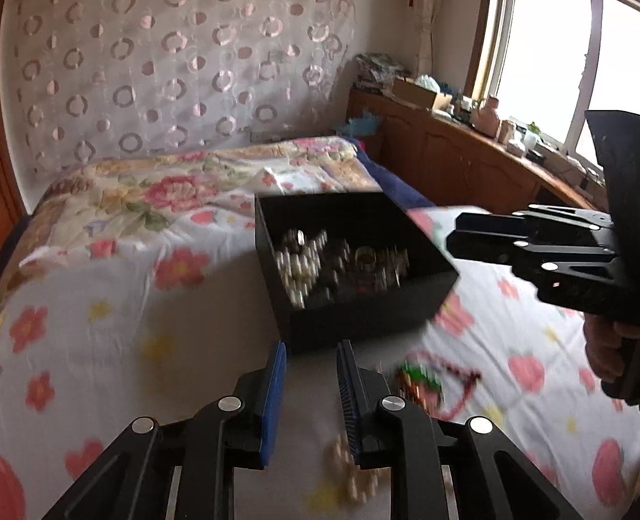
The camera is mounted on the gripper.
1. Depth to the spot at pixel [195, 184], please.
around 92.0 cm
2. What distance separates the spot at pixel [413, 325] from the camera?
around 21.8 cm
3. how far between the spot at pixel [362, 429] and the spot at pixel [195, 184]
around 101.1 cm
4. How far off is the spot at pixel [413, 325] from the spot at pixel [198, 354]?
around 16.4 cm
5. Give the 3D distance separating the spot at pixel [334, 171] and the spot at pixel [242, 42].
around 120.6 cm
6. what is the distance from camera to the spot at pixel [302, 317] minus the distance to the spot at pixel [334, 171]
around -93.7 cm
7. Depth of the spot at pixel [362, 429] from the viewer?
around 6.6 cm
